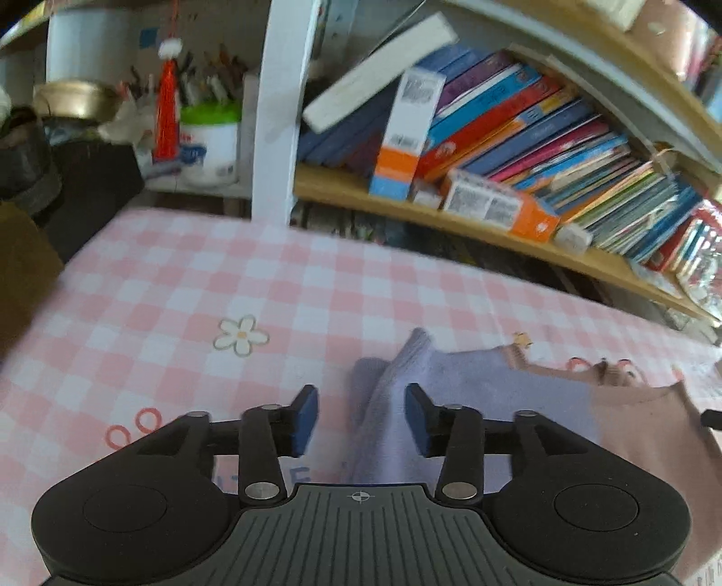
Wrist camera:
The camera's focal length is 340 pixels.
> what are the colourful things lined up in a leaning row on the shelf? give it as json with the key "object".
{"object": "books"}
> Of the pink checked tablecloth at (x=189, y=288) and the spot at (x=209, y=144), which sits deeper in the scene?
the spot at (x=209, y=144)
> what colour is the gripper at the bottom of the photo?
black
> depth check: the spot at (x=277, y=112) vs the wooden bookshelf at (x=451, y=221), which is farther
the wooden bookshelf
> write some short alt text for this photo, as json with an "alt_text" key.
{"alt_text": "a robot gripper over a table with folded fabric on it, with a cluttered shelf behind"}
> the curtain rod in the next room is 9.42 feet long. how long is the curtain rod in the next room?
it's 9.42 feet long.
